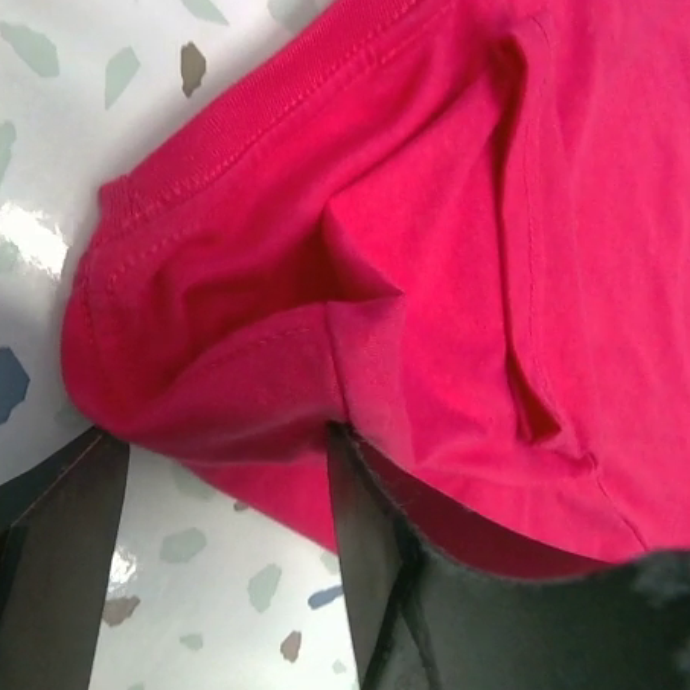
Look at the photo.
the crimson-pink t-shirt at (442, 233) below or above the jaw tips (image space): above
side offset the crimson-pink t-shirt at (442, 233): 7 centimetres to the right
